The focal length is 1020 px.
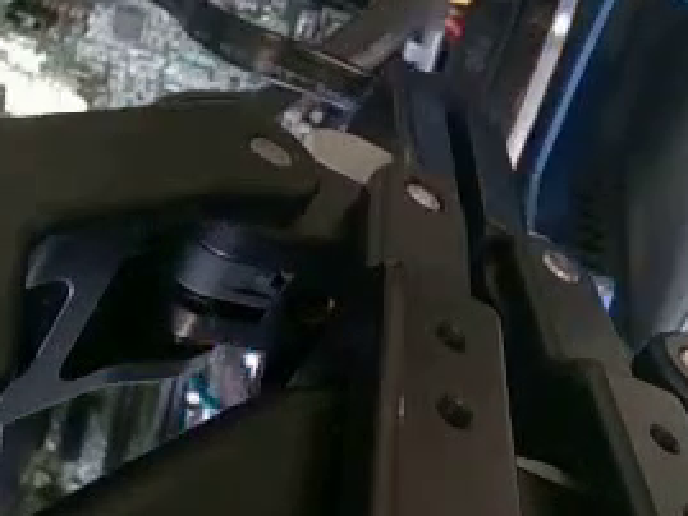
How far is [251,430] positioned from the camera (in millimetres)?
84

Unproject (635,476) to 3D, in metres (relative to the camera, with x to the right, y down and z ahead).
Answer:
(0.025, 0.019, 0.088)

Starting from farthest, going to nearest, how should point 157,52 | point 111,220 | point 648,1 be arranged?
point 157,52
point 648,1
point 111,220

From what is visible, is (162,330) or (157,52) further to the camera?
(157,52)

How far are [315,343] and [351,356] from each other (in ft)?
0.062

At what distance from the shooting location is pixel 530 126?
207mm

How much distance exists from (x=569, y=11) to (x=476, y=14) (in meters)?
0.023

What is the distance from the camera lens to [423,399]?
0.280 feet

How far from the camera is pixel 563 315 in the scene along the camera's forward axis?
0.380ft

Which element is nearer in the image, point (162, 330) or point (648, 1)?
point (162, 330)

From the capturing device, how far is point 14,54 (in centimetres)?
37.2

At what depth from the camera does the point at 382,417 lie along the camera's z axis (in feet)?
0.268

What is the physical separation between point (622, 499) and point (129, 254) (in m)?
0.051

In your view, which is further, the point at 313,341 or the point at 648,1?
the point at 648,1

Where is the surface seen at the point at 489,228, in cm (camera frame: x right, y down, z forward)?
(1.9, -0.4, 13.3)

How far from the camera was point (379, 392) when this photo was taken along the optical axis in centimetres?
8.4

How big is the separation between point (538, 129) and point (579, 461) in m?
0.132

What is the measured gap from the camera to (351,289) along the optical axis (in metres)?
0.105

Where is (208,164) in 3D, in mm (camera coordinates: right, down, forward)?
(-14, -10, 107)

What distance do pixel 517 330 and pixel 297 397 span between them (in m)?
0.036

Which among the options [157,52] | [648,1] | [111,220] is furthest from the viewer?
[157,52]

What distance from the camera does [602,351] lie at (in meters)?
0.112

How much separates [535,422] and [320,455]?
0.031 metres
